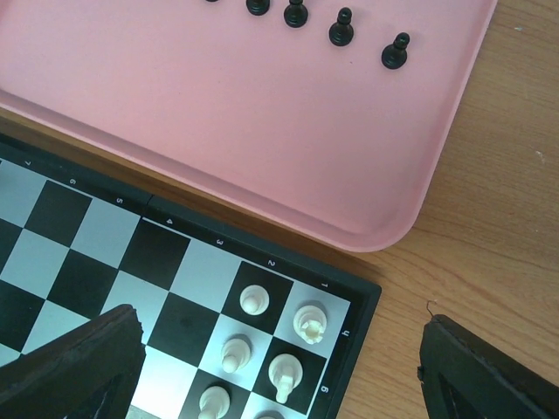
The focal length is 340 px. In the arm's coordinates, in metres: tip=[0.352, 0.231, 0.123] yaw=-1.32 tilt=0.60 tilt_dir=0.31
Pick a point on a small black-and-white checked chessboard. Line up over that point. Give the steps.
Small black-and-white checked chessboard: pixel (90, 244)
Going straight down, the gripper lands at: (290, 295)
Gap right in the image ≈ -0.116 m
Gap up in the image ≈ 0.027 m
Image right, in the arm's axes = (cos(yaw), sin(yaw)) = (cos(-1.32), sin(-1.32)) = (0.248, -0.969)
Image up, in the arm's axes = (-sin(yaw), cos(yaw)) = (0.969, 0.248)
Move = gap right × image right + gap up × image up = -0.116 × (0.248, -0.969) + 0.027 × (0.969, 0.248) = (-0.003, 0.119) m
New position = tip + move = (0.352, 0.231) + (-0.003, 0.119) = (0.349, 0.350) m
Distance to move = √((-0.003)² + 0.119²) = 0.119 m
Lined up before the move (within 0.02 m)? 0.119 ≥ 0.02, so no
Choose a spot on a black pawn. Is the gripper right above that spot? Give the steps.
Black pawn: pixel (395, 54)
Going straight down, the gripper lands at: (290, 295)
Gap right in the image ≈ 0.063 m
Gap up in the image ≈ 0.146 m
Image right, in the arm's axes = (cos(yaw), sin(yaw)) = (cos(-1.32), sin(-1.32)) = (0.248, -0.969)
Image up, in the arm's axes = (-sin(yaw), cos(yaw)) = (0.969, 0.248)
Move = gap right × image right + gap up × image up = 0.063 × (0.248, -0.969) + 0.146 × (0.969, 0.248) = (0.157, -0.025) m
New position = tip + move = (0.352, 0.231) + (0.157, -0.025) = (0.509, 0.206) m
Distance to move = √(0.157² + (-0.025)²) = 0.159 m
Lined up (within 0.02 m)? 0.159 ≥ 0.02, so no
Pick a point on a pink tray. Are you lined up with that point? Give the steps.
Pink tray: pixel (292, 126)
Going straight down, the gripper lands at: (290, 295)
Gap right in the image ≈ 0.000 m
Gap up in the image ≈ 0.103 m
Image right, in the arm's axes = (cos(yaw), sin(yaw)) = (cos(-1.32), sin(-1.32)) = (0.248, -0.969)
Image up, in the arm's axes = (-sin(yaw), cos(yaw)) = (0.969, 0.248)
Move = gap right × image right + gap up × image up = 0.000 × (0.248, -0.969) + 0.103 × (0.969, 0.248) = (0.100, 0.026) m
New position = tip + move = (0.352, 0.231) + (0.100, 0.026) = (0.452, 0.257) m
Distance to move = √(0.100² + 0.026²) = 0.103 m
Lined up (within 0.02 m)? 0.103 ≥ 0.02, so no
